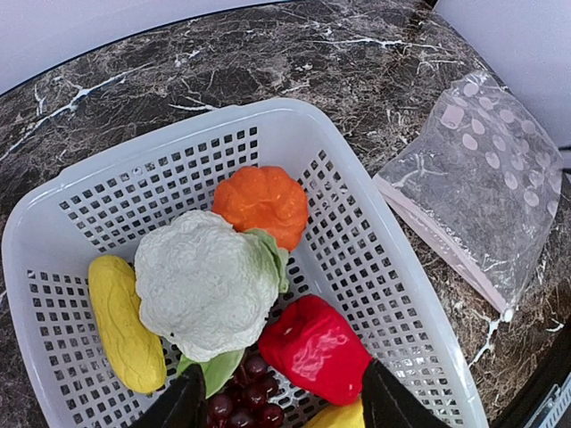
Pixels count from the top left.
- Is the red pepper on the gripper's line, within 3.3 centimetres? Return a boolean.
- False
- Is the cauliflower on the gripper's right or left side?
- Left
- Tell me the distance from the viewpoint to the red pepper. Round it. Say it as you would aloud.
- Twenty centimetres
